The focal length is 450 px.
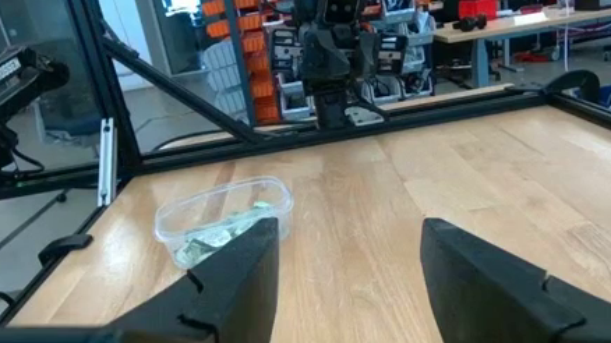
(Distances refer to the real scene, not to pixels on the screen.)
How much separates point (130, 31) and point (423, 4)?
362.9cm

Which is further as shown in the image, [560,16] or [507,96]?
[560,16]

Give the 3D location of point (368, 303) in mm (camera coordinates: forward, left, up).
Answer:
(369, -52, -107)

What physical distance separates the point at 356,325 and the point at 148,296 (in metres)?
0.205

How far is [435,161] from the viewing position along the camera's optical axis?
61.6cm

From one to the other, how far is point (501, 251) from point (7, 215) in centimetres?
348.2

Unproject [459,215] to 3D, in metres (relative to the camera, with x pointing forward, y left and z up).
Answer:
(0.472, -0.161, -0.046)

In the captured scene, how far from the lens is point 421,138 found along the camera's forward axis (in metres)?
0.709

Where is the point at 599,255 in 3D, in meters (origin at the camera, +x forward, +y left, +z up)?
(0.373, -0.244, -0.070)

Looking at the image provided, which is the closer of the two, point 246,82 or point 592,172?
point 592,172

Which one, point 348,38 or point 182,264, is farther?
point 348,38

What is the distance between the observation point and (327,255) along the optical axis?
44.5 cm

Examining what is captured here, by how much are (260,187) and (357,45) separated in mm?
234

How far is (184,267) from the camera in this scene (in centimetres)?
46.3

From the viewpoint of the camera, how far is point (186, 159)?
2.518 ft

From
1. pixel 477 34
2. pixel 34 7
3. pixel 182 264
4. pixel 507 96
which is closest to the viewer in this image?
pixel 182 264

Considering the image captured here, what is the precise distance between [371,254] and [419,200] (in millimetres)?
119

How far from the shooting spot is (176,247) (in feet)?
1.480

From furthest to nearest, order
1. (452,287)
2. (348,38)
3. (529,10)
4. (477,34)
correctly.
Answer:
(529,10), (477,34), (348,38), (452,287)

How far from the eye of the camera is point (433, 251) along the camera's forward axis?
0.323 ft

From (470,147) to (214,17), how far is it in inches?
88.44

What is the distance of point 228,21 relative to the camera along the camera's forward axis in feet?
8.170

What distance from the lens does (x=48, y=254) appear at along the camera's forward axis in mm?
545
